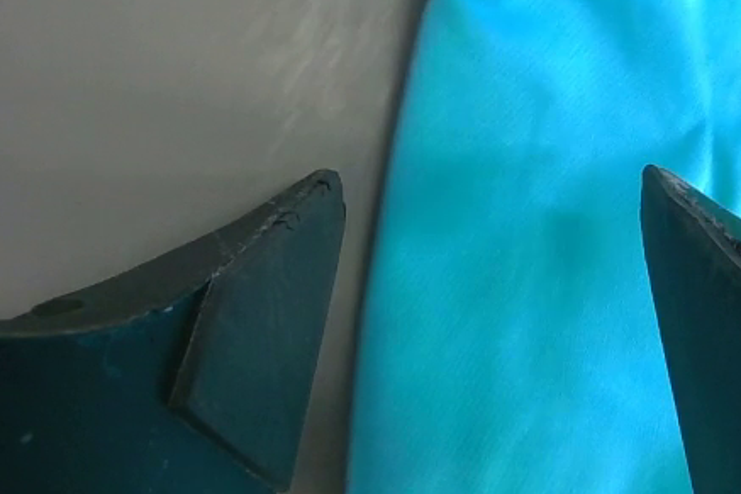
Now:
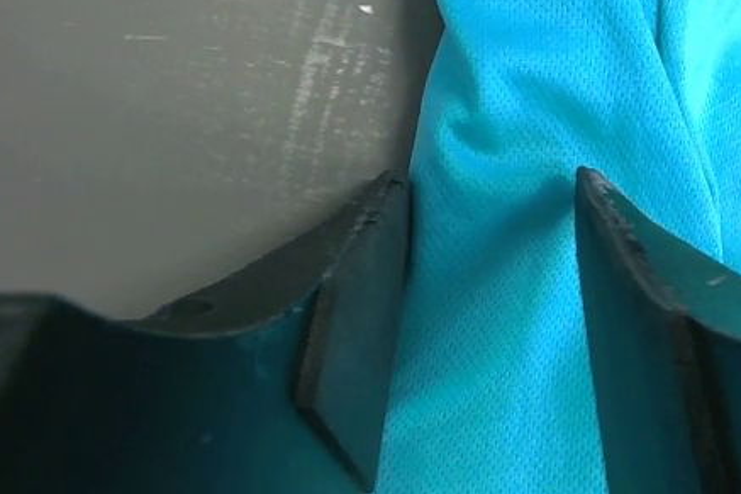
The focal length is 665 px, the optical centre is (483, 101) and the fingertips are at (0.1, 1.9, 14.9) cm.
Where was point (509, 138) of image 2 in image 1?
out of view
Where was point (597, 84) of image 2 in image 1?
out of view
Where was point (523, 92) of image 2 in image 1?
out of view
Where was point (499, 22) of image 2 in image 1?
out of view
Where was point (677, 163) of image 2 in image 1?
[671, 32]
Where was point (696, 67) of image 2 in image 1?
out of view
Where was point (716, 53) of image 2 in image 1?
out of view
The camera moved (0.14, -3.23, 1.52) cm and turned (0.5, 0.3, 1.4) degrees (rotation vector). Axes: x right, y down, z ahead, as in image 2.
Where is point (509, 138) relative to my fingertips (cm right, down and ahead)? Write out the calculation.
Match in image 1: out of view, so can't triangulate
Estimated depth ≈ 13.8 cm
Right of the camera = (x − centre x) × depth ÷ focal length = (509 − 483) × 13.8 ÷ 665 = 0.5 cm
Down from the camera = (y − centre y) × depth ÷ focal length = (138 − 101) × 13.8 ÷ 665 = 0.8 cm
Offset = (right, down, depth) − fingertips = (0.5, 0.8, 13.8) − (0.1, 1.9, 14.9) = (0.4, -1.1, -1.1) cm
Between the fingers? maybe
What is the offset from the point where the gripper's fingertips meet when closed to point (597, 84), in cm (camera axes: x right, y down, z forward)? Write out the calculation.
Match in image 1: out of view, so can't triangulate
Estimated depth ≈ 14.1 cm
Right of the camera = (x − centre x) × depth ÷ focal length = (597 − 483) × 14.1 ÷ 665 = 2.4 cm
Down from the camera = (y − centre y) × depth ÷ focal length = (84 − 101) × 14.1 ÷ 665 = -0.4 cm
Offset = (right, down, depth) − fingertips = (2.4, -0.4, 14.1) − (0.1, 1.9, 14.9) = (2.3, -2.3, -0.8) cm
Between the fingers? no
